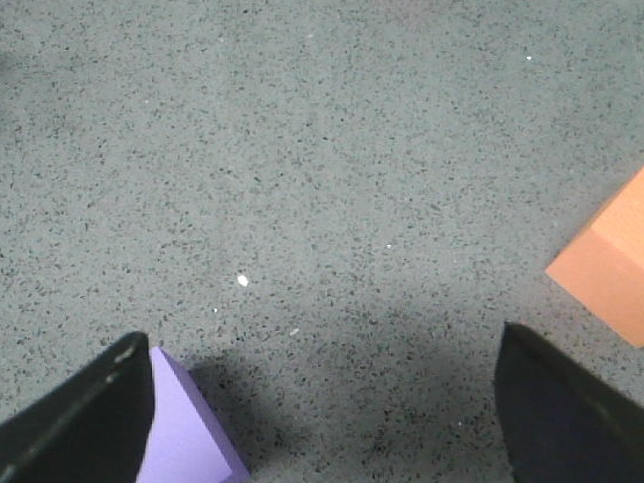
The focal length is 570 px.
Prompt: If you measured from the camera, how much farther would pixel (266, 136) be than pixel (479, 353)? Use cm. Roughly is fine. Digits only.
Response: 5

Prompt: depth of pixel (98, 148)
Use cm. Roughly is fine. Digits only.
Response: 34

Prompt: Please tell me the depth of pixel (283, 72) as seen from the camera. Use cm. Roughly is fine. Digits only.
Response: 37

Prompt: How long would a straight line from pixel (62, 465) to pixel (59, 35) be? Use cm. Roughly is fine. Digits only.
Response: 37

